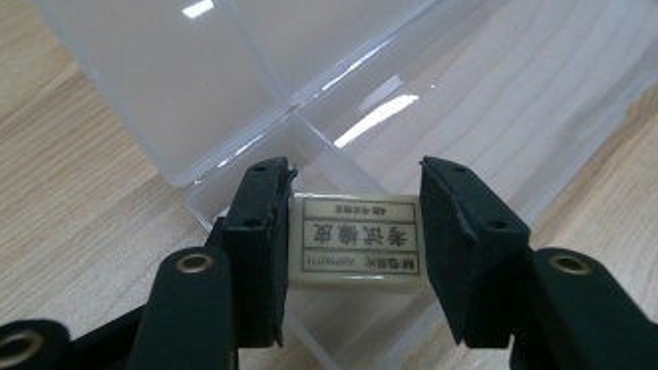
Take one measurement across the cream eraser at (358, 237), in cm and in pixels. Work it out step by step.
Real size ≈ 2.2 cm
Edge pixels: (358, 195), (358, 283)
Apparent size = 283 - 195 = 88 px
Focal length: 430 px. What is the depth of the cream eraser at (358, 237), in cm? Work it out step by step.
Distance from the camera = focal length × real size / apparent size = 430 × 2.2 / 88 = 10.8 cm
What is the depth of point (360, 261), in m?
0.098
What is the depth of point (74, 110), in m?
0.157
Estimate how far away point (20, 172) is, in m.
0.145
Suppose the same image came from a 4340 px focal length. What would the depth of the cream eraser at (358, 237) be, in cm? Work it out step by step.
Distance from the camera = focal length × real size / apparent size = 4340 × 2.2 / 88 = 108.5 cm
